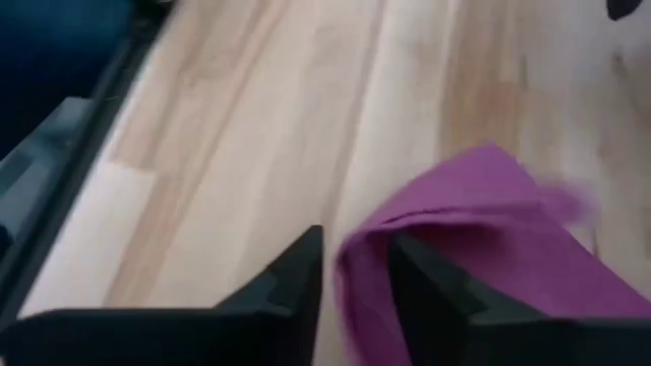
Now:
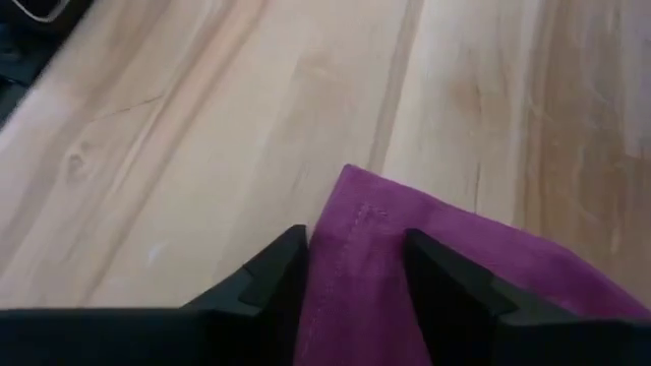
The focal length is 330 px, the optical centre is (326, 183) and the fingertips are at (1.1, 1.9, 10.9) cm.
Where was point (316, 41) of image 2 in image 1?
[326, 18]
